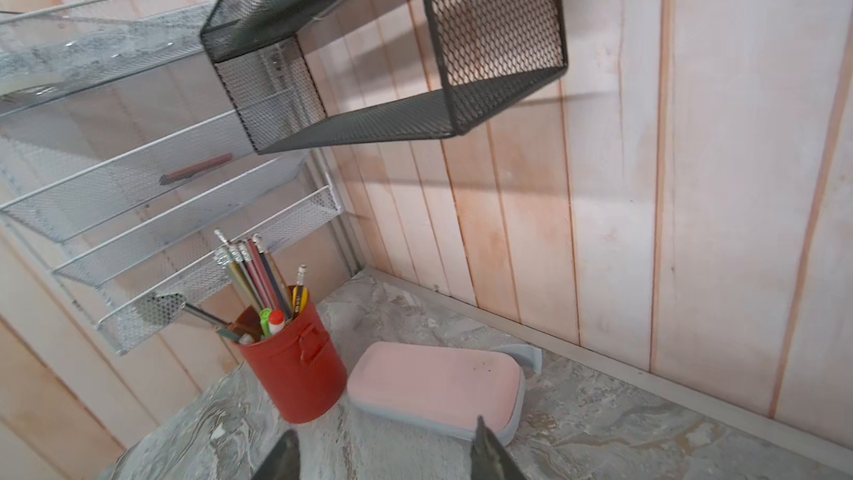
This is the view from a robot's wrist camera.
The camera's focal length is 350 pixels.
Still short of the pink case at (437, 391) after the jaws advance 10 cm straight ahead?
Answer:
Yes
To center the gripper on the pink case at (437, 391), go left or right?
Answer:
Right
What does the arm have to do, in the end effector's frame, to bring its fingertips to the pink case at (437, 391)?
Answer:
4.3 cm right, then 16.8 cm down, then 17.5 cm forward
